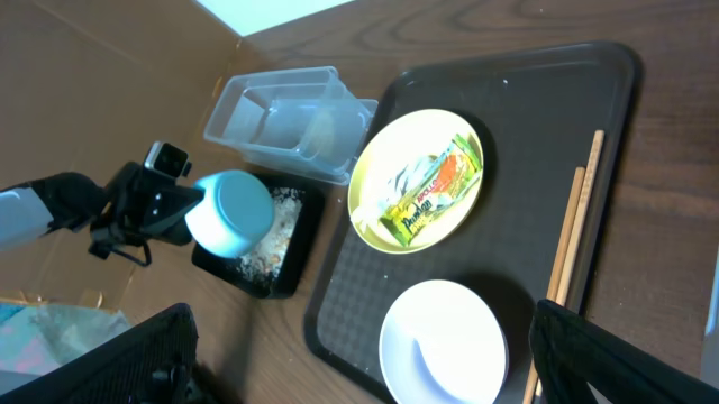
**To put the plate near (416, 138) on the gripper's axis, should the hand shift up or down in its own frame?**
Down.

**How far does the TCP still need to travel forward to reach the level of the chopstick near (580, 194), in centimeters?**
Approximately 22.6 centimeters.

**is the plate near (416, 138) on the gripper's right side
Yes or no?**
Yes.

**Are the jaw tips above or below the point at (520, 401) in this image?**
Above.

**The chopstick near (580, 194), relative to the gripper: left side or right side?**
Right.

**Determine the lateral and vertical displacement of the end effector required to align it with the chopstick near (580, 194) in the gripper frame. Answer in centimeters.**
19.8 centimeters right and 5.9 centimeters down.

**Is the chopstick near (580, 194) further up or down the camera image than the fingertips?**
Up.

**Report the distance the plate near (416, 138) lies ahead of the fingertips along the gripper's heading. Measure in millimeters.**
Approximately 386 millimeters.

